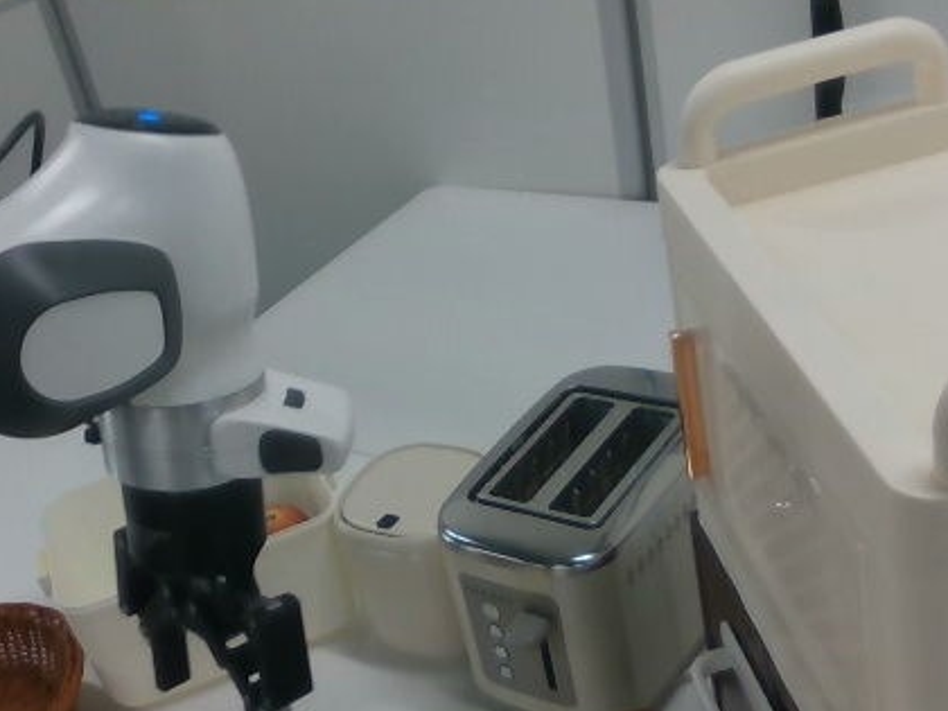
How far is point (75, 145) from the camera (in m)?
0.61
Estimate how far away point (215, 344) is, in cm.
65.9
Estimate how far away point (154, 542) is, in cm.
70.5
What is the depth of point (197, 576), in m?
0.71
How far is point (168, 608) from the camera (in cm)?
76.7
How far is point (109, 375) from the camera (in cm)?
60.2
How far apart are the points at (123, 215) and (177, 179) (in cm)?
3.1
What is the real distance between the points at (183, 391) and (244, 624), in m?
0.15
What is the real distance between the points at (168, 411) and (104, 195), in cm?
11.2
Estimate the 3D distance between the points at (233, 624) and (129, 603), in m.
0.10
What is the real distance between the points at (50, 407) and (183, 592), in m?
0.19
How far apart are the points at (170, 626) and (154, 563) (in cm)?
10.6
